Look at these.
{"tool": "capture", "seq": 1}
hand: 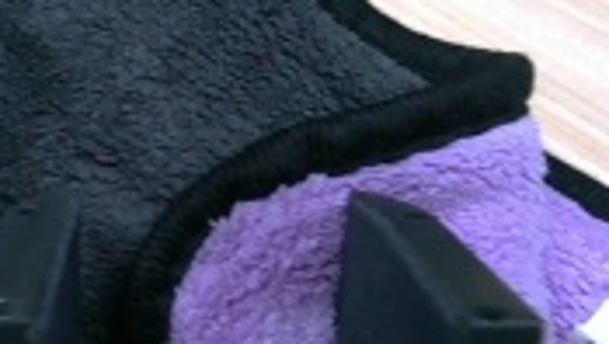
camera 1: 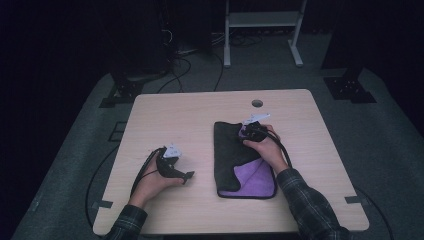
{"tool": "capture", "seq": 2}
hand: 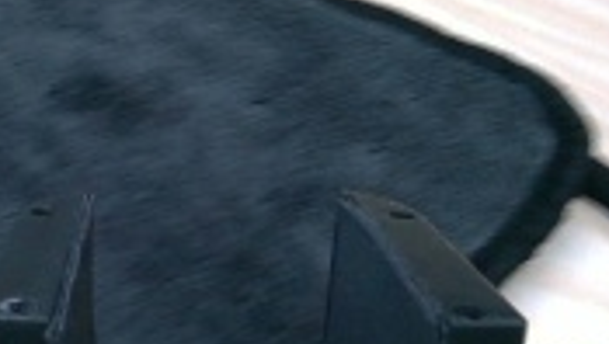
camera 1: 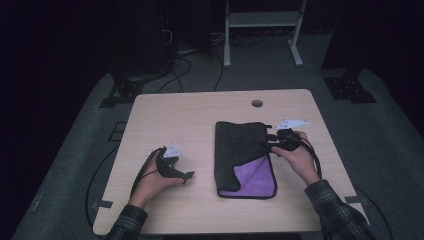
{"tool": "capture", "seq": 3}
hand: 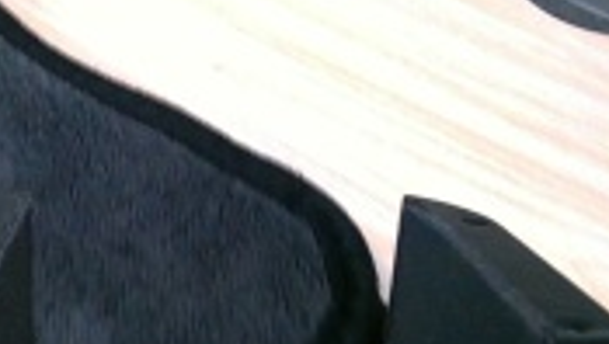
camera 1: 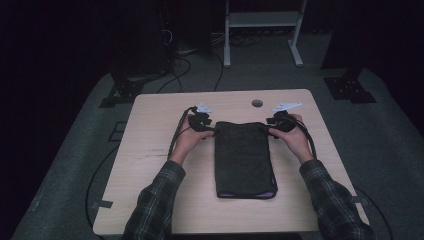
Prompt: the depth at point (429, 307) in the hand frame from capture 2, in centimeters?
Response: 7.8

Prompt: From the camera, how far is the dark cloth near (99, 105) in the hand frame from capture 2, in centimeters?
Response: 19.1

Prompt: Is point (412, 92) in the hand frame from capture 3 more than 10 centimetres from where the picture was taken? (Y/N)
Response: Y.

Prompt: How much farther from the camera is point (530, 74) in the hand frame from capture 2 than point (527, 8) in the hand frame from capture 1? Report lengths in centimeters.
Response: 4.0

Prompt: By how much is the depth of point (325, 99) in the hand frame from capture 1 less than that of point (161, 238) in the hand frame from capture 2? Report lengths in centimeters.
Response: 3.6

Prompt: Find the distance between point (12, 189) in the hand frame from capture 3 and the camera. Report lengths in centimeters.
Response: 15.2

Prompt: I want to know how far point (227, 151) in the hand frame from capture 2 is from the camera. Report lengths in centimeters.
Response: 18.8

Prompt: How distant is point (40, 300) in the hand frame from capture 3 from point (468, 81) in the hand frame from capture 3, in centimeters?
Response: 12.0

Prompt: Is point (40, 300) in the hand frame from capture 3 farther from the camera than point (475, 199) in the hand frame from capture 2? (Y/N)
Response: N.

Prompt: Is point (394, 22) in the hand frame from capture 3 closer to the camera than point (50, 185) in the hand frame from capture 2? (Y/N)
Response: N.

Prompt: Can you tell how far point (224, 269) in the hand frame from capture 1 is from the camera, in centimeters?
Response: 9.5

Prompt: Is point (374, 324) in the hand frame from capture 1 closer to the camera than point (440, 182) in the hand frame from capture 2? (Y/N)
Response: Y.

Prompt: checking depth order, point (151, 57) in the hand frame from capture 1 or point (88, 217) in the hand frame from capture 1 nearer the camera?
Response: point (88, 217) in the hand frame from capture 1

